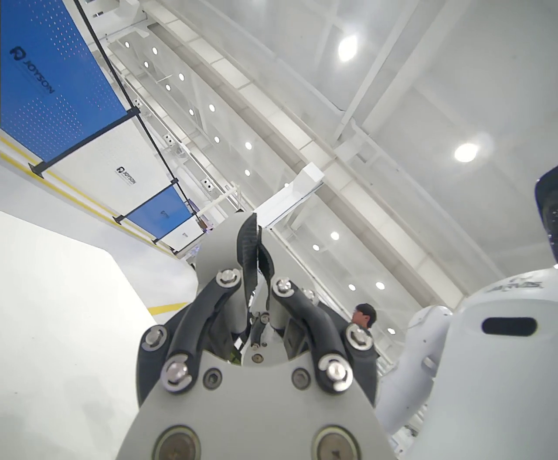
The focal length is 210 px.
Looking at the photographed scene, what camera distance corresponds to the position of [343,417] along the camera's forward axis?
0.189 feet

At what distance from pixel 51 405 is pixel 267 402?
0.330m

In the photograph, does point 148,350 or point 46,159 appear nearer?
point 148,350

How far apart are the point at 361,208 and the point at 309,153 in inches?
78.70

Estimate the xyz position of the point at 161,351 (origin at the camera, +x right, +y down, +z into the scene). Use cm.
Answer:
(-4.0, 4.6, 7.9)

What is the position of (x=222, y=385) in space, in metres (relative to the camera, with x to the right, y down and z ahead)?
(-0.013, 0.050, 0.066)

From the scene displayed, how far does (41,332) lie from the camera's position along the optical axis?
0.880 ft

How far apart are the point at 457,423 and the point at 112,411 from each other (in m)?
0.482

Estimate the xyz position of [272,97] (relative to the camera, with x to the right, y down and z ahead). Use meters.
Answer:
(0.254, -3.924, 5.939)

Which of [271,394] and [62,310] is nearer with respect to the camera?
[271,394]

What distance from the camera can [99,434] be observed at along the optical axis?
0.241m

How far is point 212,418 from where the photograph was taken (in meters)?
0.058

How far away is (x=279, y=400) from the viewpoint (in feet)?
0.204

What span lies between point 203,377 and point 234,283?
0.041 m

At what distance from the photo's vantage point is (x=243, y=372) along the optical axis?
69 millimetres

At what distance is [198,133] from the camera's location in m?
7.638

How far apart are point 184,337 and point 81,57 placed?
88.69 inches

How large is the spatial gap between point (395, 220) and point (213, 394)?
6160mm

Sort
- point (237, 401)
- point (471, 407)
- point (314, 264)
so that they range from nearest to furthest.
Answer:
point (237, 401) < point (471, 407) < point (314, 264)

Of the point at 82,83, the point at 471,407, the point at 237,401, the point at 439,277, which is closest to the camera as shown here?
the point at 237,401

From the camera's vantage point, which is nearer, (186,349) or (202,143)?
(186,349)

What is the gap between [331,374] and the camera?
0.065 metres

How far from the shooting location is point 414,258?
5093mm
